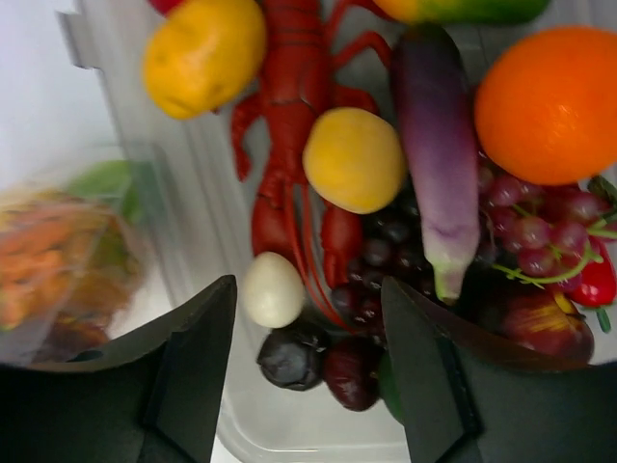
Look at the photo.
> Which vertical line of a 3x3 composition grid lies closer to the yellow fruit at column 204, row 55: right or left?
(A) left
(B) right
A
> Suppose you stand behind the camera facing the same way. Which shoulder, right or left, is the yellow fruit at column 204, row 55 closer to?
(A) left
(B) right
A
